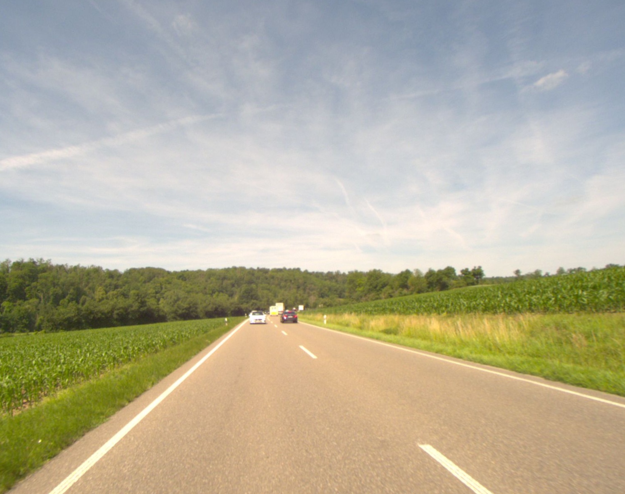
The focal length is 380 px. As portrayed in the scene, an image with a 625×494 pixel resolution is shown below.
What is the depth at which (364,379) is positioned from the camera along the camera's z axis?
28.6ft

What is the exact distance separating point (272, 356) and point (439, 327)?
10308mm

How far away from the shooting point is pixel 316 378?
8850 mm

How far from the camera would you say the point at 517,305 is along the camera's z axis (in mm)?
19250

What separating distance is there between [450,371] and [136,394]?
7627 millimetres

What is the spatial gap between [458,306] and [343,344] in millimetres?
9495

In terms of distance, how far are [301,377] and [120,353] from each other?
11447 mm

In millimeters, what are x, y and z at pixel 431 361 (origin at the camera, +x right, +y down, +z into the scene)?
(3486, 3462, 11700)

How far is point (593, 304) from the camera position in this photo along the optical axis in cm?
1459

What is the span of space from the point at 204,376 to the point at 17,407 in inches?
162

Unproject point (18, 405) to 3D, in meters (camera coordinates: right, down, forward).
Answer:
(-7.07, 3.71, 7.78)

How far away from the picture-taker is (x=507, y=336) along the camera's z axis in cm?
1386

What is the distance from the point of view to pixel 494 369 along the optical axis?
9.98 metres

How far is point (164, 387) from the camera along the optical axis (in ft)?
25.4

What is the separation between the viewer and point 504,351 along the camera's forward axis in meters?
13.1

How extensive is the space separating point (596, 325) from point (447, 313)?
11.7m

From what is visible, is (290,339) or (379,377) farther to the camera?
(290,339)

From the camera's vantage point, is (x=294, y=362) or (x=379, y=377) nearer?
(x=379, y=377)

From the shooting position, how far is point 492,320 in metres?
18.4

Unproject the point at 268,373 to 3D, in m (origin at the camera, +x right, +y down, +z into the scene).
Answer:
(-1.17, 3.25, 9.46)

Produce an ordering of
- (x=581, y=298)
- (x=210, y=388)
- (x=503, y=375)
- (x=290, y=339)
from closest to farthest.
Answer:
1. (x=210, y=388)
2. (x=503, y=375)
3. (x=581, y=298)
4. (x=290, y=339)

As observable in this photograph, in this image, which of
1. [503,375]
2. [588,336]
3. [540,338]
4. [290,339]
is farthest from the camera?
[290,339]
